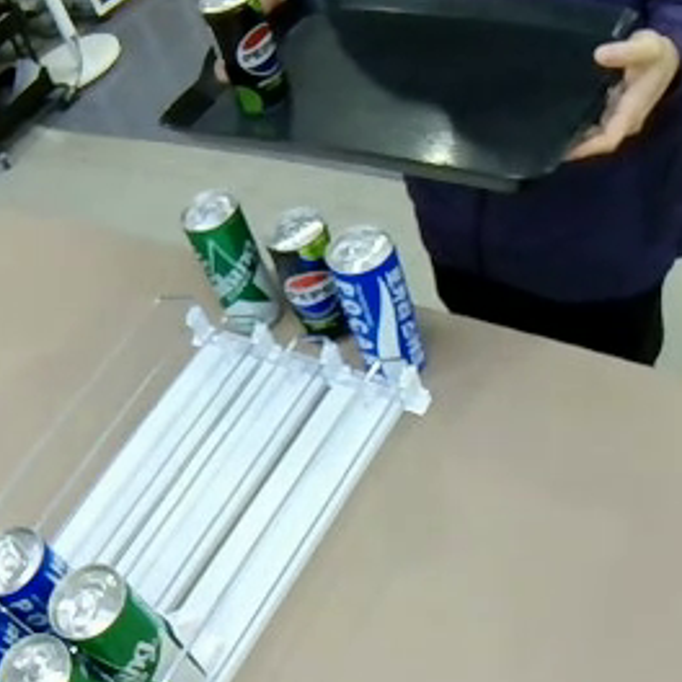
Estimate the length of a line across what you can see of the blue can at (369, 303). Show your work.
Real size ~ 4.7 cm
Endpoints: (347, 312), (406, 291)
Apparent size = sqrt((406 - 347)**2 + (312 - 291)**2) = 63 px
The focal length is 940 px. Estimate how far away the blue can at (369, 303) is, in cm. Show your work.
Distance = focal length * real size / apparent size = 940 * 4.7 / 63 = 70.1 cm
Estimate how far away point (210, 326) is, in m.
0.905
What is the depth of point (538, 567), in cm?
64.7
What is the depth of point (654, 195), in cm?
76.2
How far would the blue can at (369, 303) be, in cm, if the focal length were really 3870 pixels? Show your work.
Distance = focal length * real size / apparent size = 3870 * 4.7 / 63 = 288.7 cm
